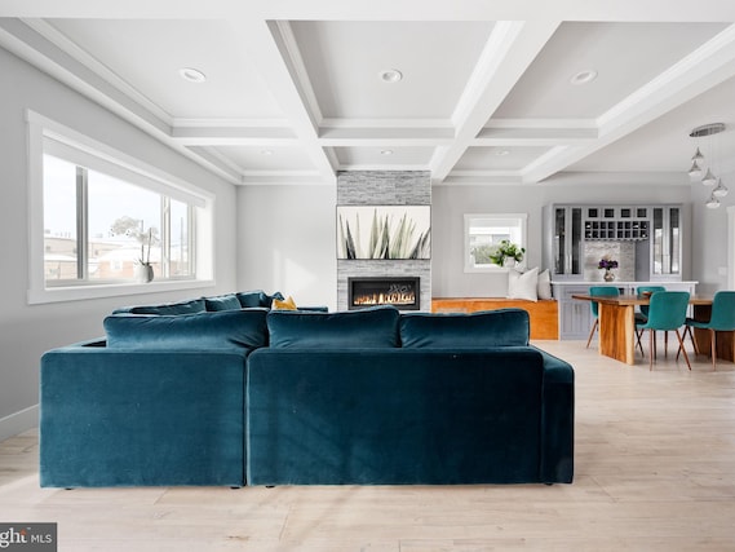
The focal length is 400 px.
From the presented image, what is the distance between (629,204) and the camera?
6.28m

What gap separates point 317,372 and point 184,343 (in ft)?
2.23

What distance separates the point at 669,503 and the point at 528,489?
603 millimetres

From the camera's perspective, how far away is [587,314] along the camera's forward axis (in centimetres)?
602

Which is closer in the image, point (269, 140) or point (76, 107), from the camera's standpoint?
point (76, 107)

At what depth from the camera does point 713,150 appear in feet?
17.0

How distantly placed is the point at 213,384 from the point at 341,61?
2.51 metres

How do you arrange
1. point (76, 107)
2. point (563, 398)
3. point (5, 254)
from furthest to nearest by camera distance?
point (76, 107) > point (5, 254) > point (563, 398)

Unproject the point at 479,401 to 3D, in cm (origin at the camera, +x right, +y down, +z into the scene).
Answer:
(53, 59, 187)

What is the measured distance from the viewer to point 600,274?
6.65 meters

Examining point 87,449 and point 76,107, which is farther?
point 76,107

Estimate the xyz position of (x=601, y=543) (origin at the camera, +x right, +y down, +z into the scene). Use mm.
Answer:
(903, 1031, 1509)

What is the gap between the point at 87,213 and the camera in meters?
3.65

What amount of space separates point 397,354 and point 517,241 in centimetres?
550

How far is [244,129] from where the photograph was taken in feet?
14.3

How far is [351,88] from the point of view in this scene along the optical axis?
11.6 feet

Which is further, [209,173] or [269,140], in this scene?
[209,173]

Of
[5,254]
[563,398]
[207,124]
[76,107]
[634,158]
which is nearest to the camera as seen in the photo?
[563,398]

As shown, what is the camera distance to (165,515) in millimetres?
1757

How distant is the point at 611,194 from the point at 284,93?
5.80 meters

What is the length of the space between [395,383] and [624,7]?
231 cm

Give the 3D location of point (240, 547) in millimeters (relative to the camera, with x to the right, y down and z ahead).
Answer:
(-481, 1037, 1545)

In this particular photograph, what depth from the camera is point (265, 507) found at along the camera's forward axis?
5.92 feet
